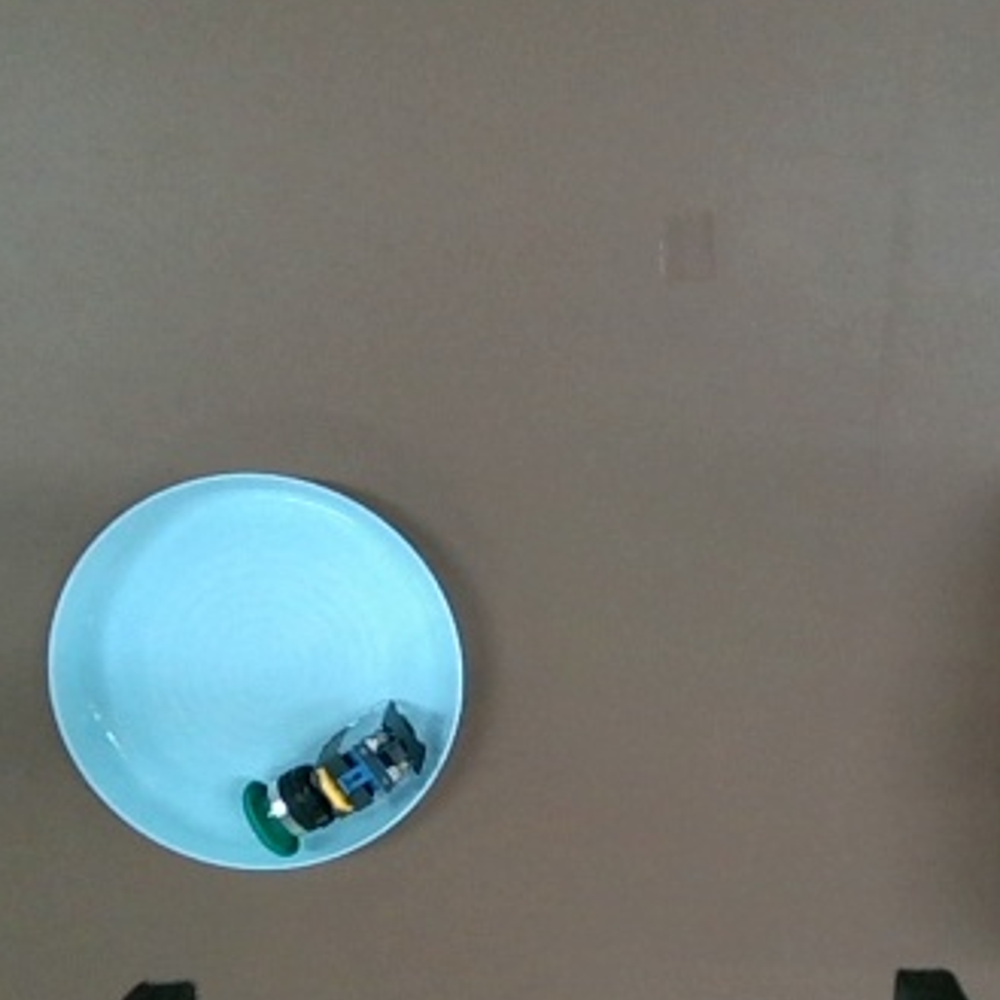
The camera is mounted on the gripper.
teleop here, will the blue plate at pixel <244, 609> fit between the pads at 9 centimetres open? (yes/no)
no
